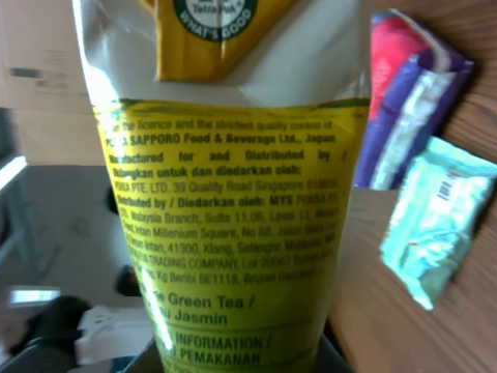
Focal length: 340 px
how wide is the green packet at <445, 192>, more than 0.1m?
No
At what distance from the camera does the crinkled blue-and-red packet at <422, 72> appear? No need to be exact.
Looks like 0.25m.
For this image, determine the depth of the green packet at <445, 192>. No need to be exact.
The depth is 0.26m.
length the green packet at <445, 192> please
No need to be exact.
0.12m, roughly.
